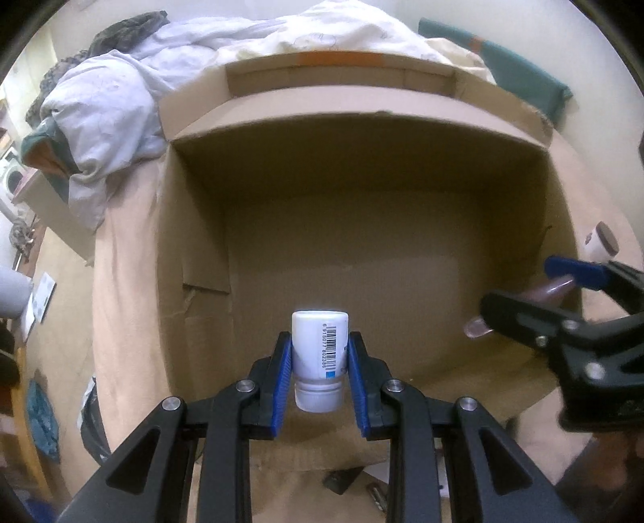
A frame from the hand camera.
- the open cardboard box at pixel [362, 225] z distance from camera (inches): 8.4
- the white bottle at pixel [319, 354] z distance from camera (inches): 4.1
- the point at [306, 315] z distance from camera (inches): 4.2
- the point at [331, 178] z distance from camera (inches): 7.2
- the point at [430, 360] z distance from camera (inches): 7.7
- the point at [324, 301] z distance from camera (inches): 8.1
- closest between the point at [188, 201] and the point at [492, 257]: point at [188, 201]
- the point at [443, 90] camera range (inches): 8.8
